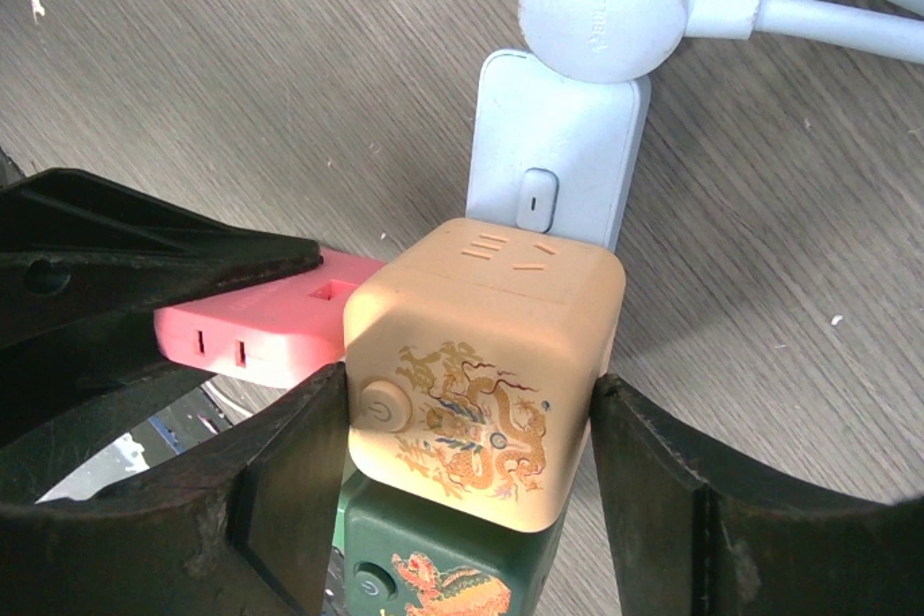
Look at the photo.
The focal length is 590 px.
**Question:** How far off are the gripper fingertips from the dark green socket cube @ (447, 570)?
[a] 2in
[b] 1in
**Answer:** [a] 2in

